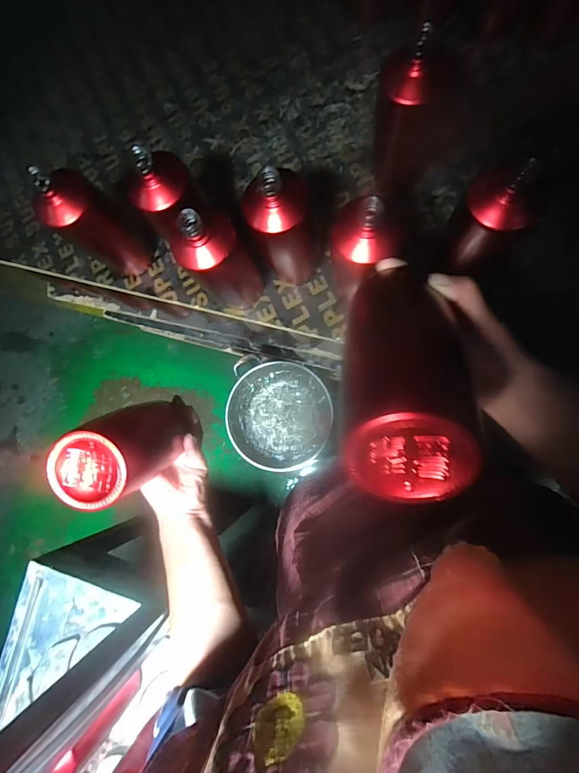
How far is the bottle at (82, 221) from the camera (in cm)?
54.6
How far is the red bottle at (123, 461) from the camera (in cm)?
40.7
